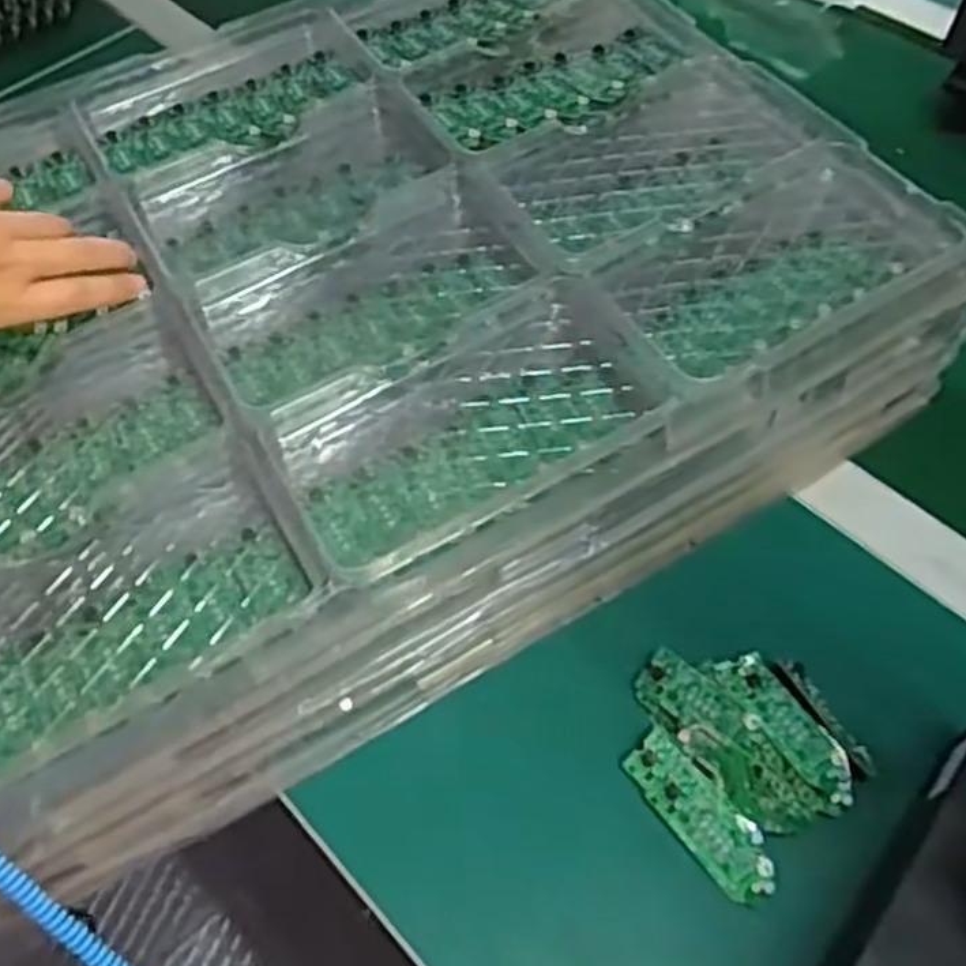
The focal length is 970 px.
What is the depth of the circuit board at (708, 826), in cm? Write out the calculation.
Edges: (638, 743), (771, 896)
Physical size ≈ 8.8 cm
Size in the image = √((771 − 638)² + (896 − 743)²) = 203 px
Distance = focal length × physical size / size in the image = 970 × 8.8 / 203 = 42.0 cm
